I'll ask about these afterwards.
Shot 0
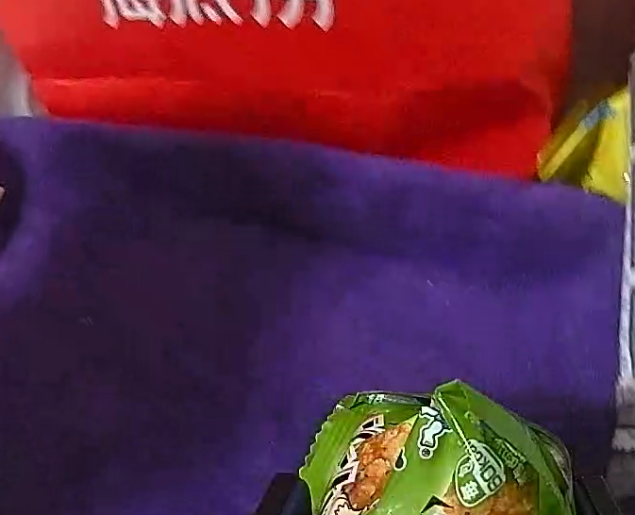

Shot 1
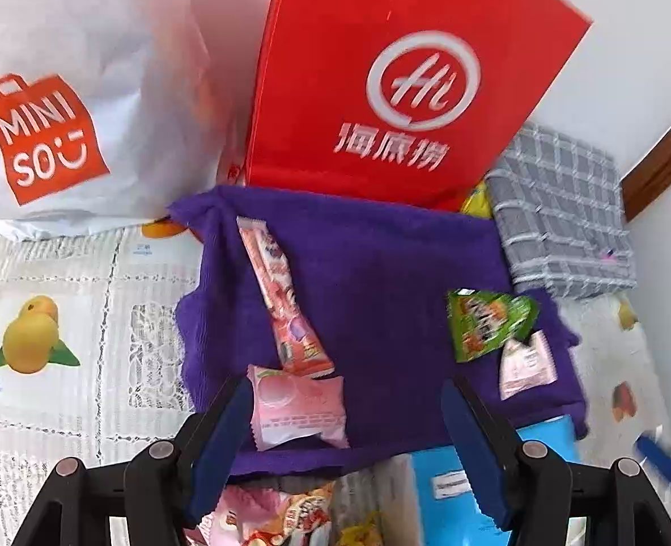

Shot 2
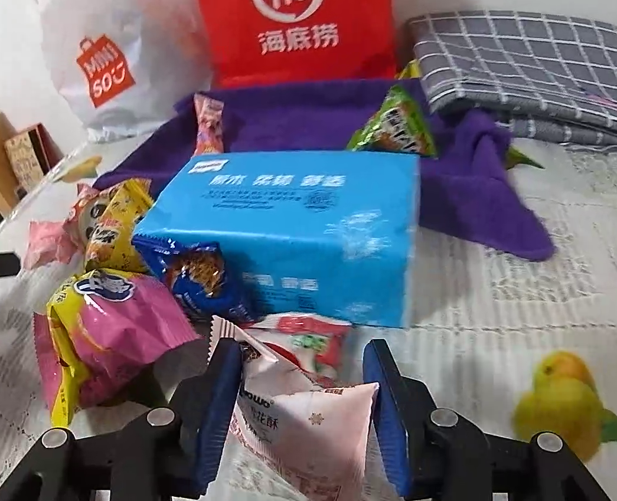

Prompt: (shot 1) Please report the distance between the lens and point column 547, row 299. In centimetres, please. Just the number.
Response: 31.3

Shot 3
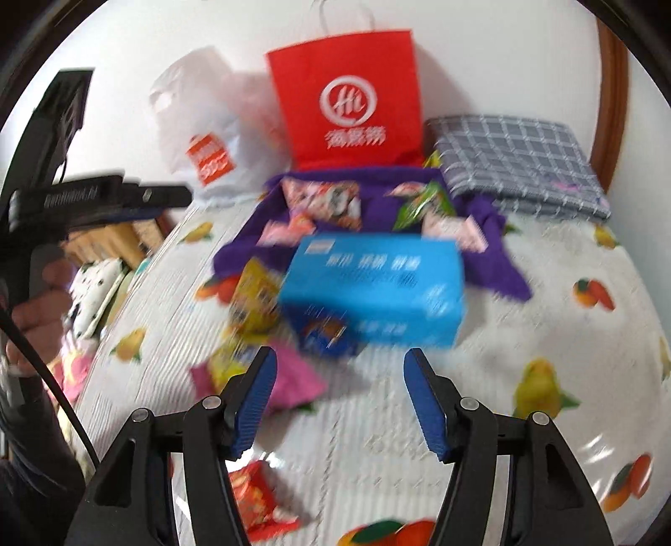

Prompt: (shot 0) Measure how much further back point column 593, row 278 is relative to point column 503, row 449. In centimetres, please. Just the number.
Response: 6.8

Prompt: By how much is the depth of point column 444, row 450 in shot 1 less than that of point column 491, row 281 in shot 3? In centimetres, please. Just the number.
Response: 6.0

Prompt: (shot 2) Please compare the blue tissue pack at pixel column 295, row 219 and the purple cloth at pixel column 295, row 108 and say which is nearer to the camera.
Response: blue tissue pack

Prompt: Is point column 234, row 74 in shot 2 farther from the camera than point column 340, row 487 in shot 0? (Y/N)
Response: Y

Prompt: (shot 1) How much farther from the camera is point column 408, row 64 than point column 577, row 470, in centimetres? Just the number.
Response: 14.1

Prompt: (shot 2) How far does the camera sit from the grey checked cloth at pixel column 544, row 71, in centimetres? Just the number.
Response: 31.9

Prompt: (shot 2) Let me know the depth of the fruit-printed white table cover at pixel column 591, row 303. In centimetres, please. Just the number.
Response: 17.0

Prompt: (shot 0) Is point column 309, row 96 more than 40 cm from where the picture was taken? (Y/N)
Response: N

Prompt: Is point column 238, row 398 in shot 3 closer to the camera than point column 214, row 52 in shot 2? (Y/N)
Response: Y

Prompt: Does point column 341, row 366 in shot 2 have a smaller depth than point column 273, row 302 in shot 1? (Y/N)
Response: Y

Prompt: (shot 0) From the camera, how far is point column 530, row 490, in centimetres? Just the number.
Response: 8.0

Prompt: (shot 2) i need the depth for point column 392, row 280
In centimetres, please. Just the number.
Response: 16.3

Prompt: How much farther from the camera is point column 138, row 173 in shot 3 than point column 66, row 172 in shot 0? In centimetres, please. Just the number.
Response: 34.2

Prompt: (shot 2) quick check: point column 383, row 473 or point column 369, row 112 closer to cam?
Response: point column 383, row 473

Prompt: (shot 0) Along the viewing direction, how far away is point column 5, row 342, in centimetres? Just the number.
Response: 21.0

